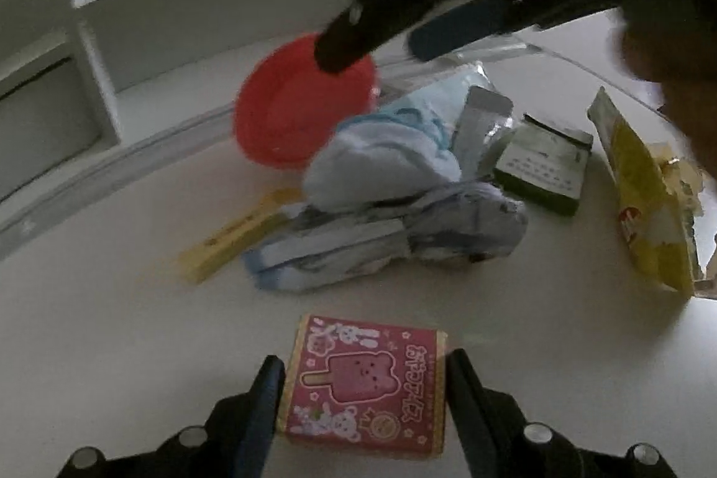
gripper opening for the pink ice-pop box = 4.7cm
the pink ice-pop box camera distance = 10.8cm
